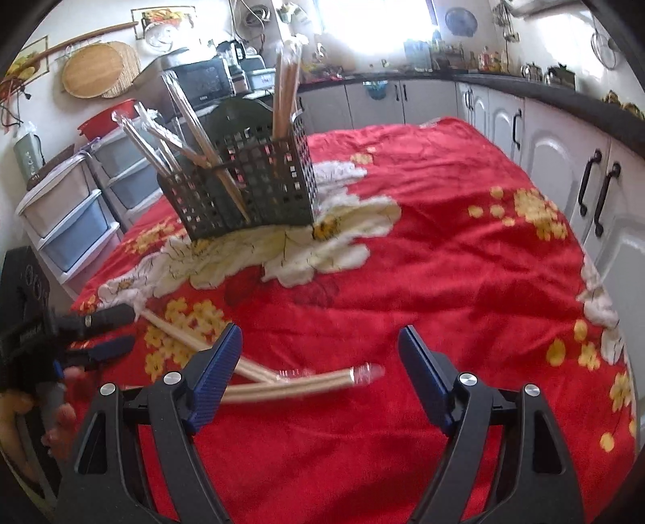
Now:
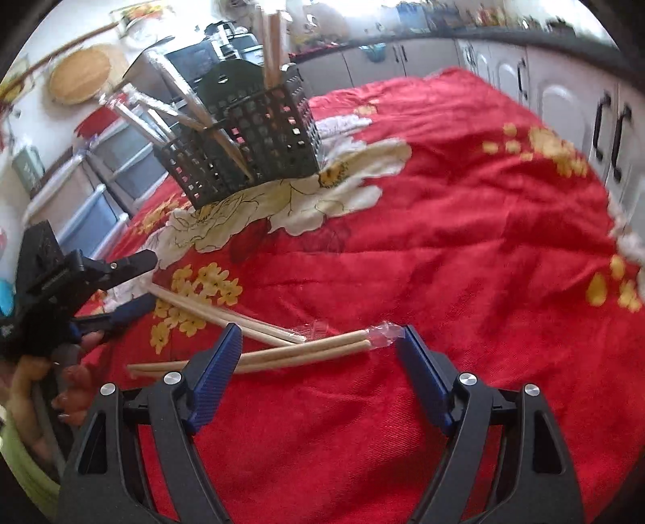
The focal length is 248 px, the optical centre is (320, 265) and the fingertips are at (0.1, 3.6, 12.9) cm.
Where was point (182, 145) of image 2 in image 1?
[186, 178]
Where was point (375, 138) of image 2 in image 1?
[368, 192]
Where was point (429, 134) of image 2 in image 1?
[420, 194]
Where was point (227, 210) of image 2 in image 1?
[224, 250]
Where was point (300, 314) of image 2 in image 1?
[289, 361]
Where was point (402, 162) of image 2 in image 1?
[391, 223]
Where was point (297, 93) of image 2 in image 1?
[301, 144]
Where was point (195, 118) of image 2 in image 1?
[201, 153]
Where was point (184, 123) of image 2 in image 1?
[190, 158]
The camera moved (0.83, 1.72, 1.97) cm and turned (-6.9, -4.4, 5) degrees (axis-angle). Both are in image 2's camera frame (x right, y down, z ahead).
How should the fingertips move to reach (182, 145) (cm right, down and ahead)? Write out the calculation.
In image 1: (186, 178)
Lens distortion: too large to triangulate
Depth by eye ~ 21.7 cm
Right of the camera ~ -15.1 cm
Down from the camera ~ -13.1 cm
Offset = (right, down, depth) - fingertips = (-15.1, -13.1, 21.7) - (0.1, 3.6, 12.9) = (-15.2, -16.7, 8.8) cm
Between the fingers? no
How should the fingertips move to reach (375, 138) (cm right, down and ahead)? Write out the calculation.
In image 1: (368, 192)
Lens distortion: too large to triangulate
Depth by eye ~ 25.4 cm
Right of the camera ~ 6.3 cm
Down from the camera ~ -14.7 cm
Offset = (right, down, depth) - fingertips = (6.3, -14.7, 25.4) - (0.1, 3.6, 12.9) = (6.2, -18.3, 12.5) cm
Between the fingers? no
